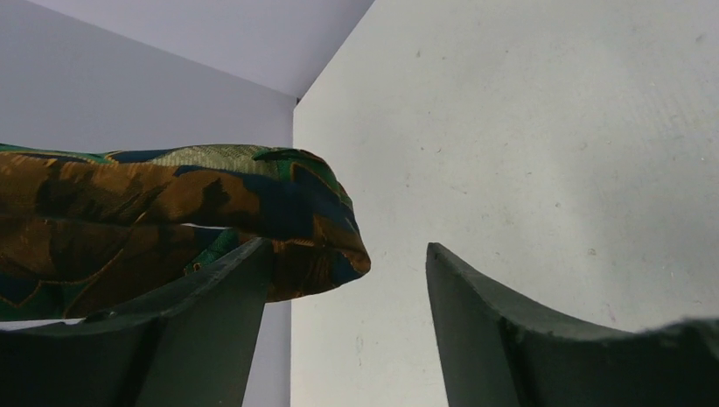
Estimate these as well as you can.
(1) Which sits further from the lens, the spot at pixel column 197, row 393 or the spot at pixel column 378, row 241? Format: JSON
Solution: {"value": "spot at pixel column 378, row 241"}
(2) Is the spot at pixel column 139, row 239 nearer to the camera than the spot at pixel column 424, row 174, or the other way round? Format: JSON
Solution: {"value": "spot at pixel column 139, row 239"}
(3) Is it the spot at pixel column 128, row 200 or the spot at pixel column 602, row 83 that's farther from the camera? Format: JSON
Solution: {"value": "spot at pixel column 602, row 83"}
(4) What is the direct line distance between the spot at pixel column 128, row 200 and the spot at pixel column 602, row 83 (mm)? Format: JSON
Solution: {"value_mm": 310}
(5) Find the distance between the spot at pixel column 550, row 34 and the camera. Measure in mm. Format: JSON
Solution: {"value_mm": 320}
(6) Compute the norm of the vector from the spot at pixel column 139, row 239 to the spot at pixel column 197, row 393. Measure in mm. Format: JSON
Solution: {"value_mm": 67}
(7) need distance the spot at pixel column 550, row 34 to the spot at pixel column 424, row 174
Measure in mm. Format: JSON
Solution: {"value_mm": 178}
